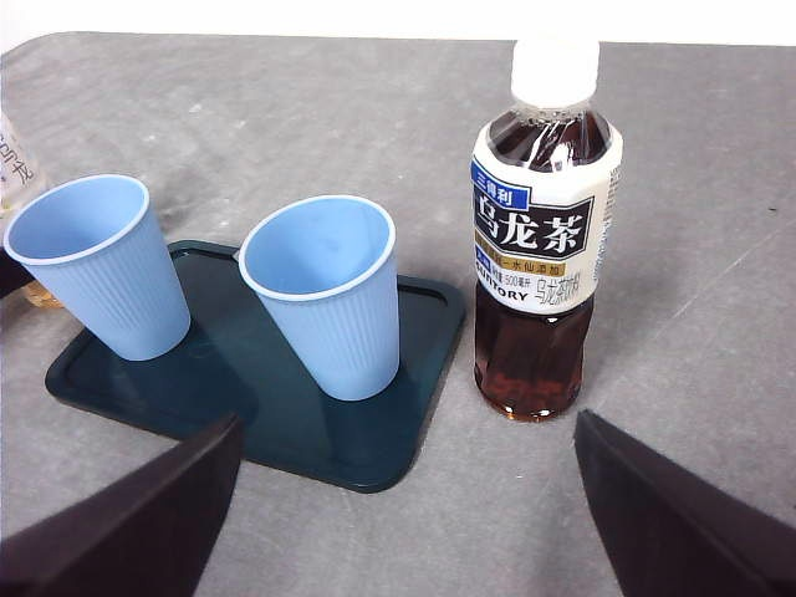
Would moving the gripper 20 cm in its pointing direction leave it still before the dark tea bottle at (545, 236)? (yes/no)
no
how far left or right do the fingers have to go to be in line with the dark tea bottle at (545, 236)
right by 5.4 cm
